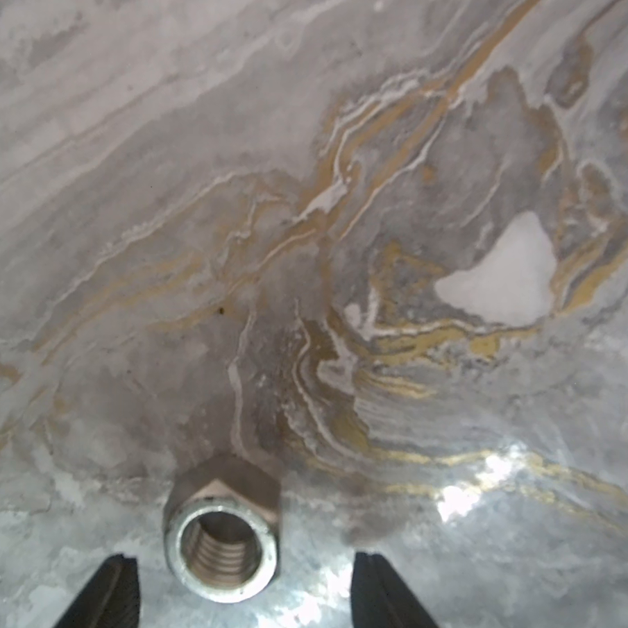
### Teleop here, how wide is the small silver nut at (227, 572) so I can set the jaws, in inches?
0.9in

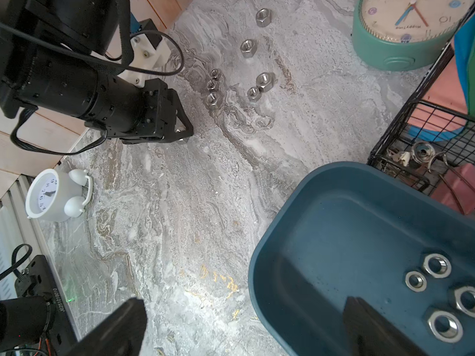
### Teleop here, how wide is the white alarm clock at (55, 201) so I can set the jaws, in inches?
4.6in

